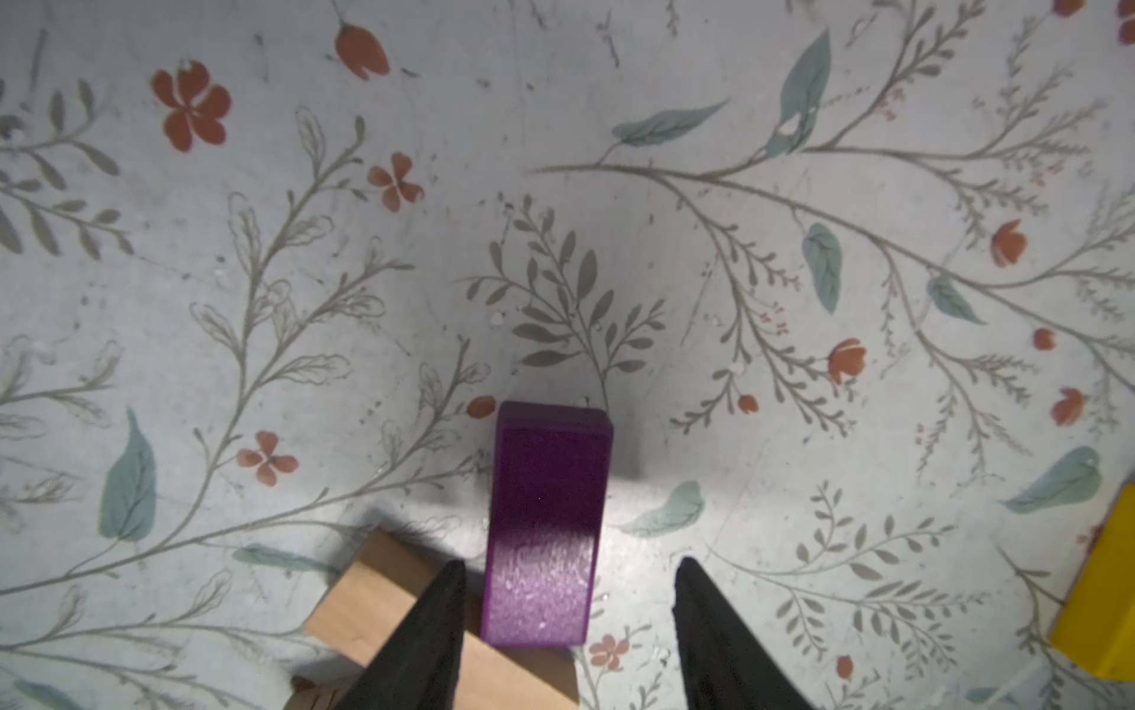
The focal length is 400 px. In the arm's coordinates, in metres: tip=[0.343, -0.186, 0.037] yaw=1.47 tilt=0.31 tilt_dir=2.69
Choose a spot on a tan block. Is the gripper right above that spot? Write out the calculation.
Tan block: at (380, 590)
Spot straight below the gripper: (565, 566)
Gap right in the picture ≈ -0.046 m
Gap up in the picture ≈ -0.006 m
Picture right, in the arm's axes = (cos(yaw), sin(yaw)) = (cos(1.47), sin(1.47)) = (0.101, 0.995)
Picture up, in the arm's axes = (-sin(yaw), cos(yaw)) = (-0.995, 0.101)
Move = gap right × picture right + gap up × picture up = -0.046 × (0.101, 0.995) + (-0.006) × (-0.995, 0.101) = (0.001, -0.046) m
Target = tip + move = (0.343, -0.186) + (0.001, -0.046) = (0.344, -0.232) m
Length of the move = √(0.001² + (-0.046)²) = 0.046 m
Lined up (within 0.02 m)? 0.046 ≥ 0.02, so no
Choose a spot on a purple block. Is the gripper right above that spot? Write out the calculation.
Purple block: at (544, 522)
Spot straight below the gripper: (565, 566)
Gap right in the picture ≈ -0.005 m
Gap up in the picture ≈ 0.012 m
Picture right, in the arm's axes = (cos(yaw), sin(yaw)) = (cos(1.47), sin(1.47)) = (0.101, 0.995)
Picture up, in the arm's axes = (-sin(yaw), cos(yaw)) = (-0.995, 0.101)
Move = gap right × picture right + gap up × picture up = -0.005 × (0.101, 0.995) + 0.012 × (-0.995, 0.101) = (-0.012, -0.004) m
Target = tip + move = (0.343, -0.186) + (-0.012, -0.004) = (0.331, -0.190) m
Length of the move = √((-0.012)² + (-0.004)²) = 0.013 m
Lined up (within 0.02 m)? 0.013 < 0.02, so yes
